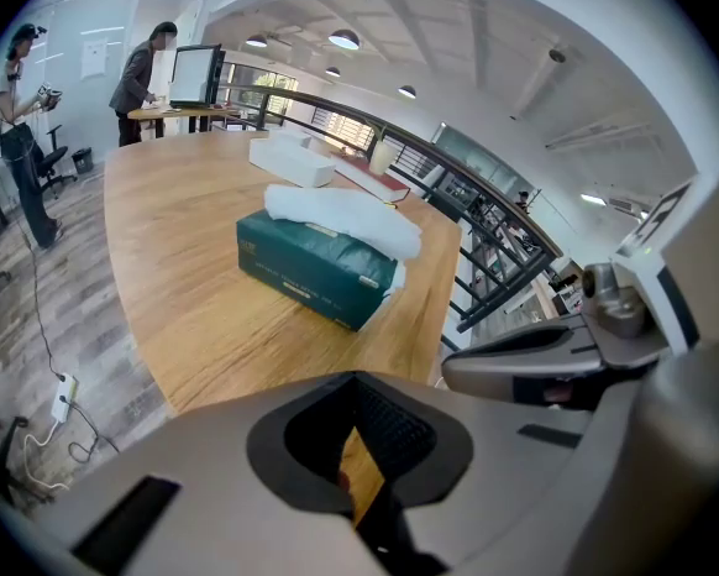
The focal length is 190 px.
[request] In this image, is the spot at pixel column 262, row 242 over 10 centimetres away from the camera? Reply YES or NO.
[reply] YES
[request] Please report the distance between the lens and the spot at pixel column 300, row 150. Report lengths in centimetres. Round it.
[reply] 45 centimetres
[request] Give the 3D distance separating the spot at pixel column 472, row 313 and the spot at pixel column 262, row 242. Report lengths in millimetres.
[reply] 1521 millimetres
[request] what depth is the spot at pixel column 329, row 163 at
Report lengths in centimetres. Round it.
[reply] 44 centimetres
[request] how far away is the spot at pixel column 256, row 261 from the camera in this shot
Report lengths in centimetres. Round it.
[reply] 18 centimetres
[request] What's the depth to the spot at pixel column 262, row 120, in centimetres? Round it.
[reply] 128 centimetres
